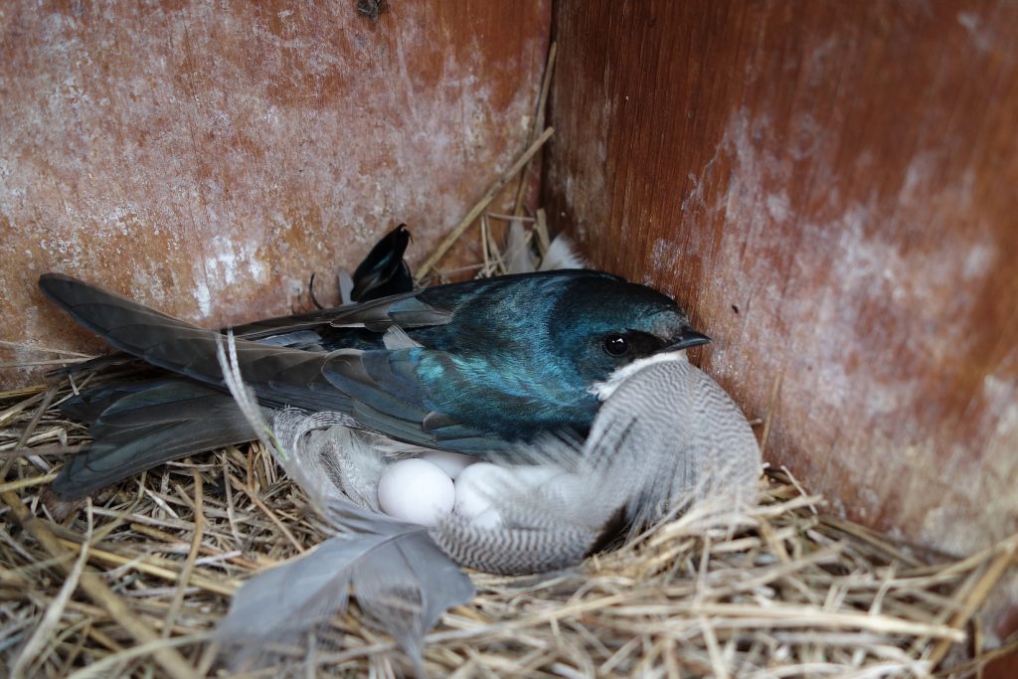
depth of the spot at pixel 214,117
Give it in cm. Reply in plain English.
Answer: From the lens, the spot at pixel 214,117 is about 25.9 centimeters away.
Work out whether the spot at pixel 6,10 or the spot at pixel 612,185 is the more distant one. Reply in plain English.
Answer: Of the spot at pixel 6,10 and the spot at pixel 612,185, the one sitting further away is the spot at pixel 612,185.
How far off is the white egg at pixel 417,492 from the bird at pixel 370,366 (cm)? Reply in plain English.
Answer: The estimated distance from the white egg at pixel 417,492 to the bird at pixel 370,366 is 3.2 centimeters.
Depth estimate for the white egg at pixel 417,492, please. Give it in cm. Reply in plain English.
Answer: In this image, the depth of the white egg at pixel 417,492 is roughly 23.4 centimeters.
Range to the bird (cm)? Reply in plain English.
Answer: The range from the camera to the bird is 25.0 centimeters.
